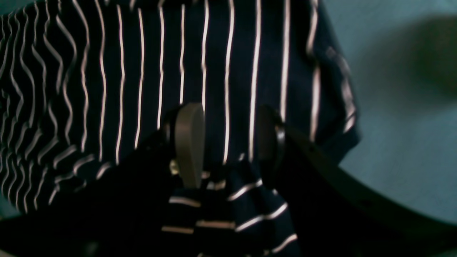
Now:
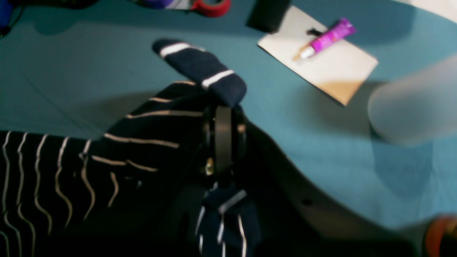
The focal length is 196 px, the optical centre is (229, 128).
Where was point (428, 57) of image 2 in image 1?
out of view
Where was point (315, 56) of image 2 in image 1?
out of view
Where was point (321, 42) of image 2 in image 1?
out of view
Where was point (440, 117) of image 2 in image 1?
out of view
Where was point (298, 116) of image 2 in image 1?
out of view
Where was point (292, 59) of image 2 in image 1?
out of view
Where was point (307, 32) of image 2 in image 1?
out of view
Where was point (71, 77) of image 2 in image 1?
out of view
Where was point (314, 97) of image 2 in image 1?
out of view
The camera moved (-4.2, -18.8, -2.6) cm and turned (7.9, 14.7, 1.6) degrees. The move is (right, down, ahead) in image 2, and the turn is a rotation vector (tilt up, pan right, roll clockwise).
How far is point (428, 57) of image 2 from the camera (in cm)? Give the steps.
Same point in image 1: out of view, so can't triangulate
Depth: about 27.1 cm
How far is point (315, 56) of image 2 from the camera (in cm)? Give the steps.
Same point in image 1: out of view, so can't triangulate
Depth: about 27.1 cm
